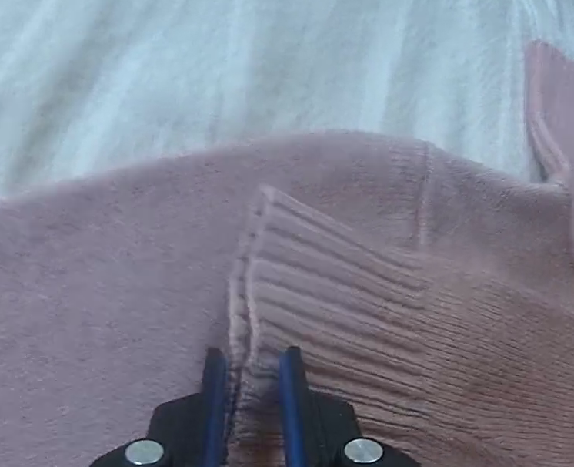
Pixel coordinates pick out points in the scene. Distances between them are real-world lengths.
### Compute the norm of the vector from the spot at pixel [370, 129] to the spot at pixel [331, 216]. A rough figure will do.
60 mm

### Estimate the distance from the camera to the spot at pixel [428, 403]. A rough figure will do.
165 mm

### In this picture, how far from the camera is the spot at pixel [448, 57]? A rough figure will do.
248 mm

